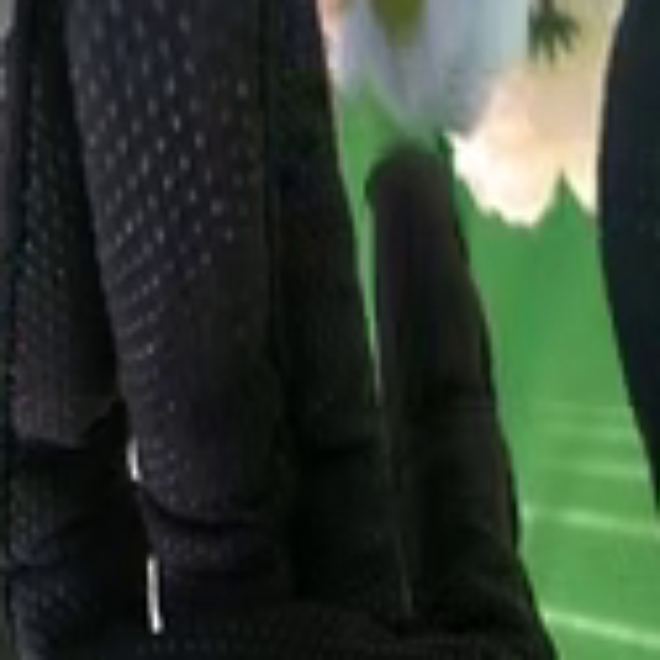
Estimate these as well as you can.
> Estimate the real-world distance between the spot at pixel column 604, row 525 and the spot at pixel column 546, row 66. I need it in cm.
110.8
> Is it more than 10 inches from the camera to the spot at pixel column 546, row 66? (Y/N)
N
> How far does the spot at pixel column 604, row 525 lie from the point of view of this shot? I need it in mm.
1171
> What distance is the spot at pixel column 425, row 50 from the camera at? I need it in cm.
11.9
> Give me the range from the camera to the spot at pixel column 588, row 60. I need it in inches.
7.6
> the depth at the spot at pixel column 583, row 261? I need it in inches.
46.6
